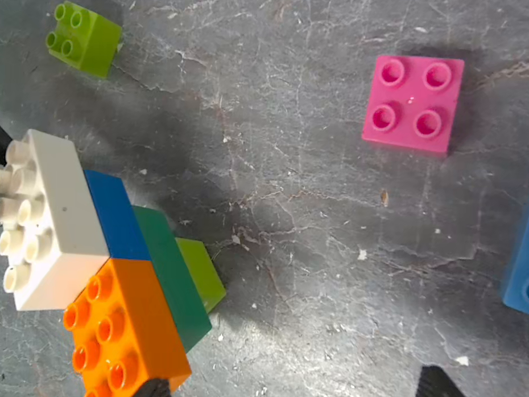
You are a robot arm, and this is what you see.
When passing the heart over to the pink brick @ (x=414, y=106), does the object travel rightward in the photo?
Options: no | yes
yes
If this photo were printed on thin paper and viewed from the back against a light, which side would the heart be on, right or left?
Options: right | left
right
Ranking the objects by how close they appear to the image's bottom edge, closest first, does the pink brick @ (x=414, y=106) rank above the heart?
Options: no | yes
no
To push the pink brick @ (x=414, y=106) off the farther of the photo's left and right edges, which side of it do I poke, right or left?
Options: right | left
right
